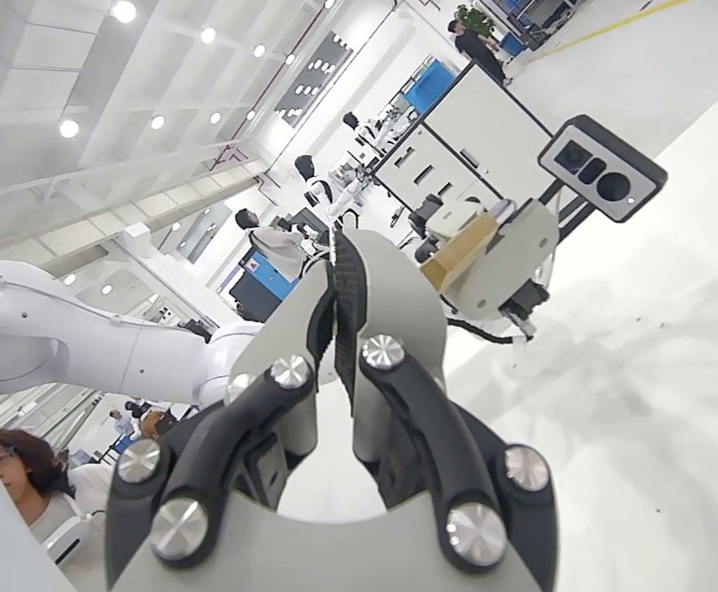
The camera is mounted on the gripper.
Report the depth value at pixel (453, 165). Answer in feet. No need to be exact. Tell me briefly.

Maybe 7 feet.

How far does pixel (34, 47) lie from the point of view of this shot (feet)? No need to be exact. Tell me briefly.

8 feet or so.

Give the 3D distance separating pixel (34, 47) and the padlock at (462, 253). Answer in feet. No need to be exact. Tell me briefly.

roughly 13 feet

